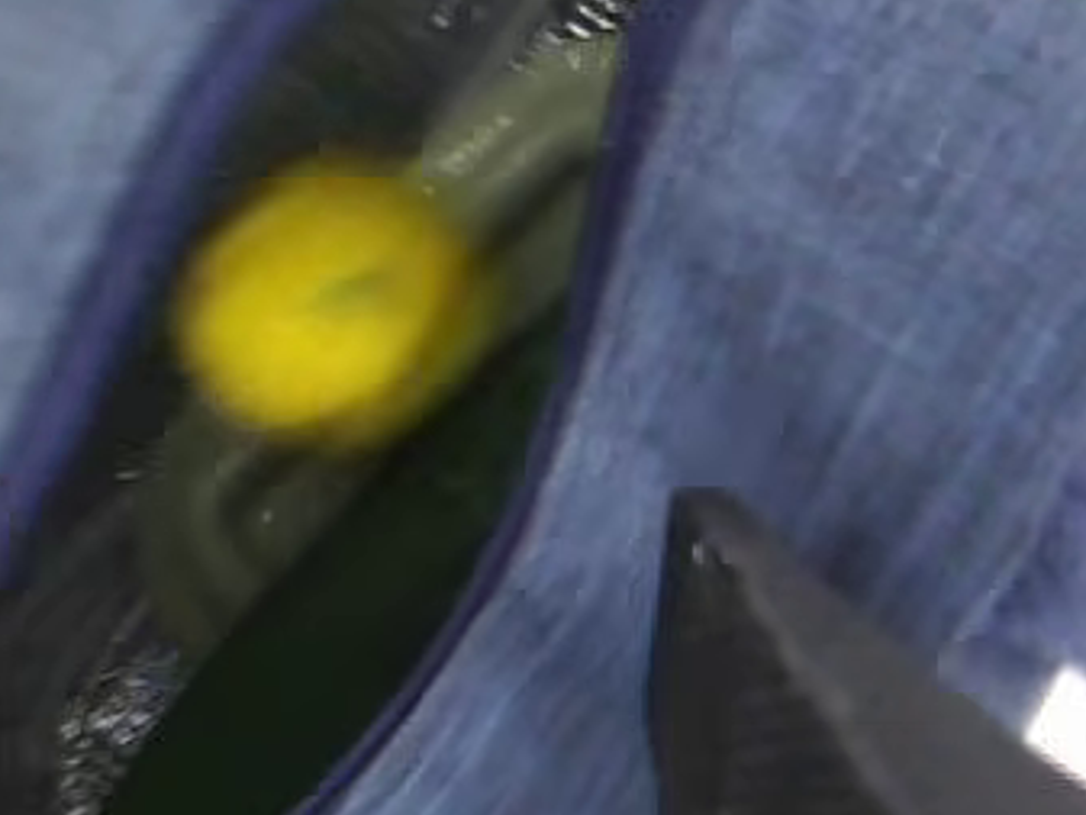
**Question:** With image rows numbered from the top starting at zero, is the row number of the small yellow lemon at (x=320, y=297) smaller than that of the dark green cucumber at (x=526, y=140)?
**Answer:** no

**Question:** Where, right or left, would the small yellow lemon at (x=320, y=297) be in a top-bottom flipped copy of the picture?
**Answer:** left

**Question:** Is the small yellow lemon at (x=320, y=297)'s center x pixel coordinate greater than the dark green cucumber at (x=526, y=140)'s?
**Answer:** no

